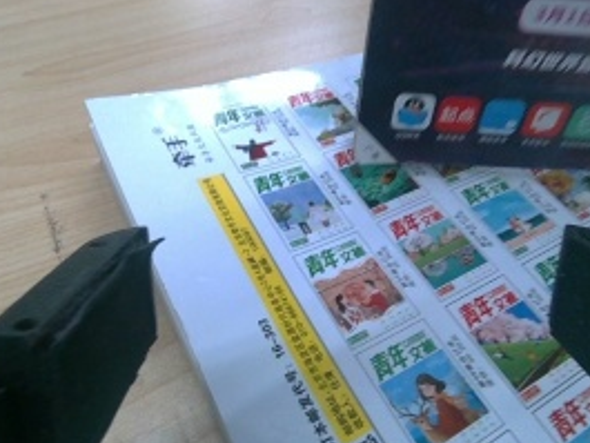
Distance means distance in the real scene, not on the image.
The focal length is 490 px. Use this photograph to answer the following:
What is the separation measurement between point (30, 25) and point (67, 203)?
5.12 inches

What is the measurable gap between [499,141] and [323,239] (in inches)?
2.98

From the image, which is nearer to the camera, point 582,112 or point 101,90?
point 582,112

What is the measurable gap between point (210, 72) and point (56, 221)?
0.10 m

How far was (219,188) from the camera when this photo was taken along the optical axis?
165 millimetres

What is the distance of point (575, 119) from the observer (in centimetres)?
16.8

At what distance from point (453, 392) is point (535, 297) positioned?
0.05 meters

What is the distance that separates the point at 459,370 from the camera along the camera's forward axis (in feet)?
0.44

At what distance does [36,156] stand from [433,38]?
0.16m

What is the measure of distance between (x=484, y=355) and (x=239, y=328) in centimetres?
7.1

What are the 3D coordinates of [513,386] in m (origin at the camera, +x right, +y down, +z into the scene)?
(0.061, 0.046, 0.134)

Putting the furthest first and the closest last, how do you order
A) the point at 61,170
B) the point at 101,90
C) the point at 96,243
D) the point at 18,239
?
the point at 101,90 > the point at 61,170 > the point at 18,239 > the point at 96,243

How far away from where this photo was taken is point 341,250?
0.16 m

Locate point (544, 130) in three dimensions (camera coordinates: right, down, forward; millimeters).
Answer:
(89, -33, 171)

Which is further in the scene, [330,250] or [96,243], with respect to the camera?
[330,250]

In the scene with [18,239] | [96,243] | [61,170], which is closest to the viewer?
[96,243]

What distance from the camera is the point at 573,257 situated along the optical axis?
0.09m

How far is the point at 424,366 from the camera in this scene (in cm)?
13.5

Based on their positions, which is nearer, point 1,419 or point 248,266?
point 1,419

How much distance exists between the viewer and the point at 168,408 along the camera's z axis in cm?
14.1

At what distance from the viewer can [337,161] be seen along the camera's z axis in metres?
0.18

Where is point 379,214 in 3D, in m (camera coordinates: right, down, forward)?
(0.029, -0.002, 0.168)

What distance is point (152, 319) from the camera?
9.5 centimetres
